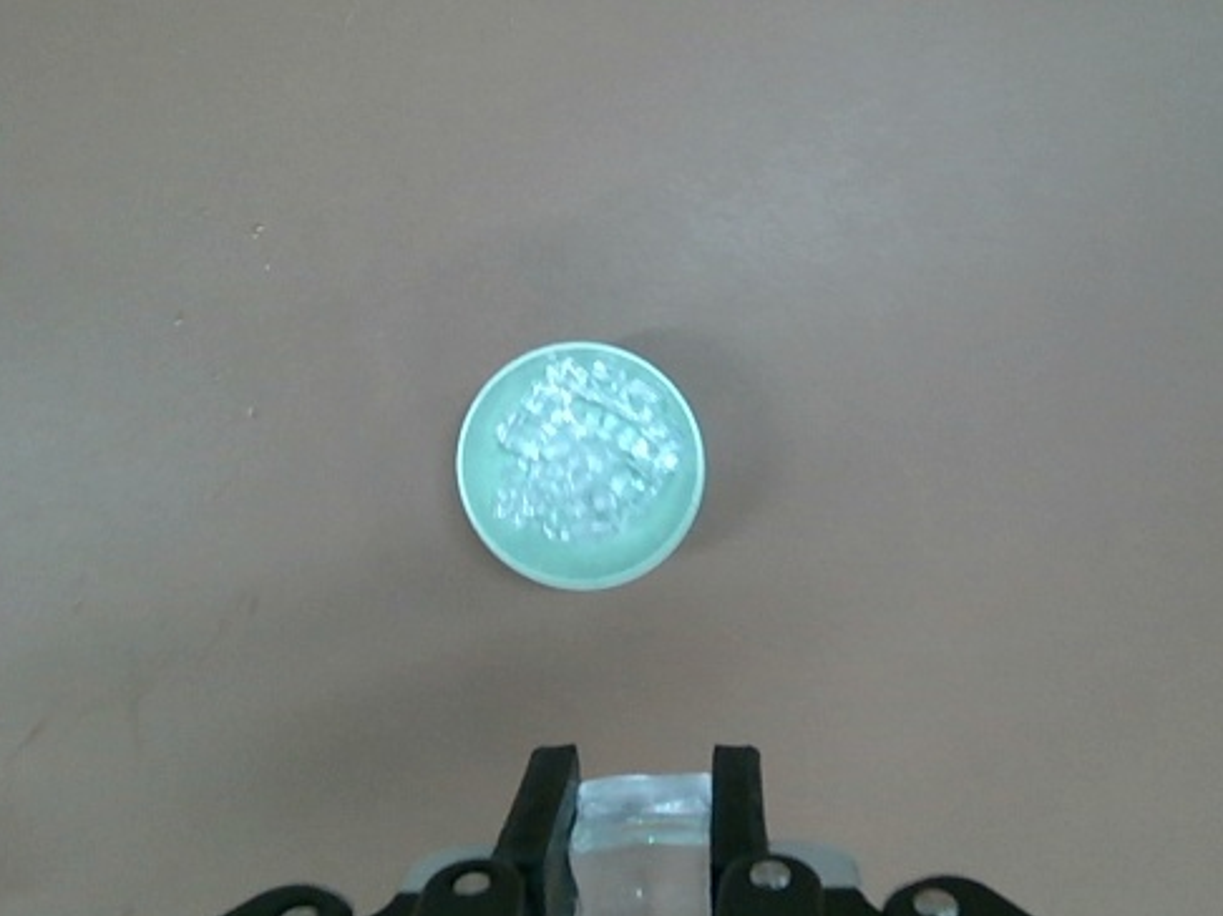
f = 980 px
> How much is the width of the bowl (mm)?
136 millimeters
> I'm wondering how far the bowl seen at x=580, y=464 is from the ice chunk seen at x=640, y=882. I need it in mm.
416 millimeters
